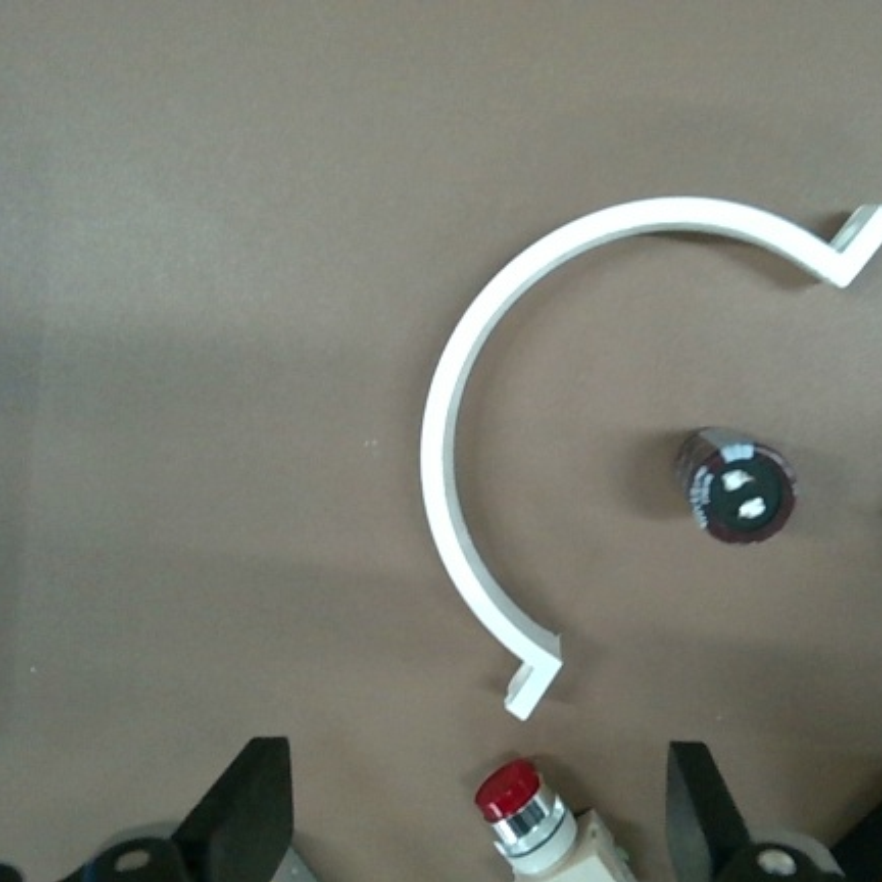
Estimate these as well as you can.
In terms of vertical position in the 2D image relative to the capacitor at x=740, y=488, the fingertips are further down.
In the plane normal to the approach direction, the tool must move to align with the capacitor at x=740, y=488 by 71 mm to the right and 59 mm up.
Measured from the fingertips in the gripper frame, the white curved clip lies 101 mm to the right, 126 mm up and 80 mm forward.
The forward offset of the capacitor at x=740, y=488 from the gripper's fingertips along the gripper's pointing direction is 67 mm.
